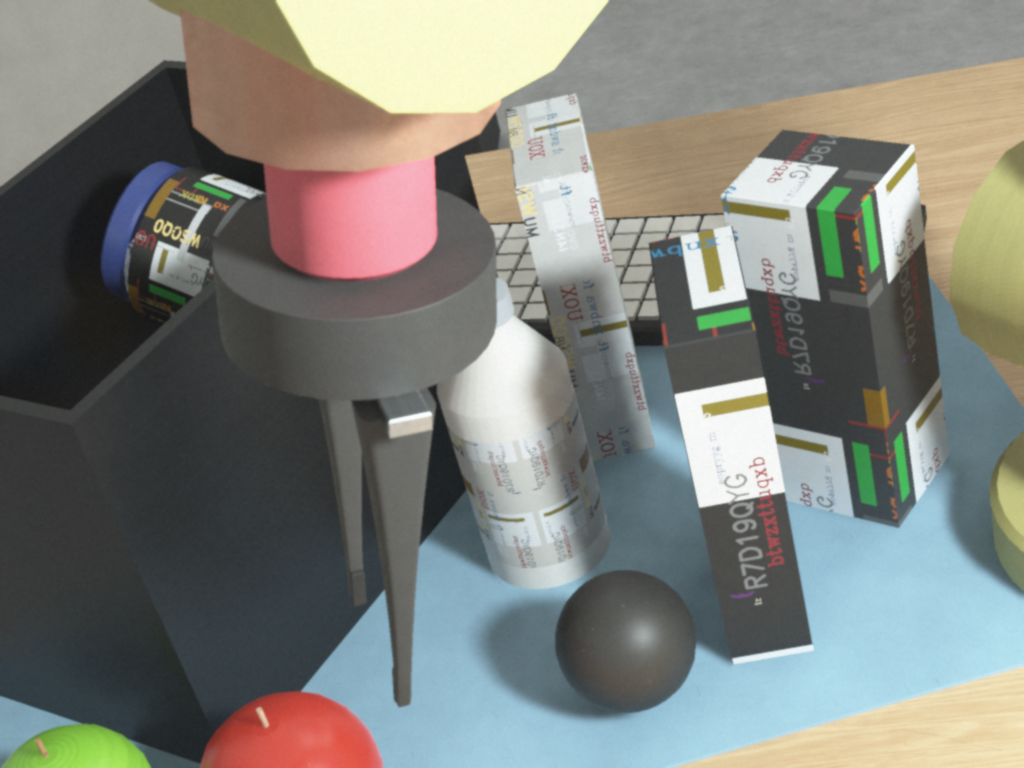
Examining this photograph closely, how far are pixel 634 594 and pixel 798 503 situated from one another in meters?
0.159

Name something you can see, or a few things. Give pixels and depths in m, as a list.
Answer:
- bottle (526, 457): 0.907 m
- ball (625, 641): 0.830 m

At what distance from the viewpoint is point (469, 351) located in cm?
51.7

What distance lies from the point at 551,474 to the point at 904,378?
181 mm

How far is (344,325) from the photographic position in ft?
1.612

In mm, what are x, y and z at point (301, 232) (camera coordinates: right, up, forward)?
(-57, 41, 499)

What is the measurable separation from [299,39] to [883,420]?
54.6 centimetres

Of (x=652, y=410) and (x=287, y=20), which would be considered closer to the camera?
(x=287, y=20)

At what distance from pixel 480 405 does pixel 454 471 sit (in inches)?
5.47

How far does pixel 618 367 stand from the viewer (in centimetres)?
99.8

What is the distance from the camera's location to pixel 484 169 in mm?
1345

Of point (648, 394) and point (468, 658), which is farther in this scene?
point (648, 394)

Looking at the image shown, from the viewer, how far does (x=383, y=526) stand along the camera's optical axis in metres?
0.534

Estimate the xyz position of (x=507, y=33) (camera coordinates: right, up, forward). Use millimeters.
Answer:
(-1, 84, 439)

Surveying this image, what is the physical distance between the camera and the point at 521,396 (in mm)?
891

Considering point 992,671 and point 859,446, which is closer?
point 992,671

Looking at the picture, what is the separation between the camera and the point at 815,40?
320.2cm

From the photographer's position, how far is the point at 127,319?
106.4cm
